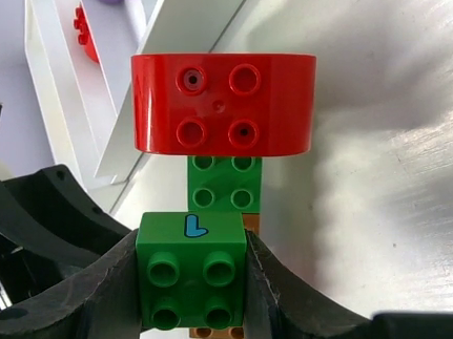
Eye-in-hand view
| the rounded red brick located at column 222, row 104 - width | 0.032 meters. |
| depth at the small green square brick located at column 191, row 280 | 0.128 meters. |
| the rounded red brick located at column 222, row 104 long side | 0.060 meters. |
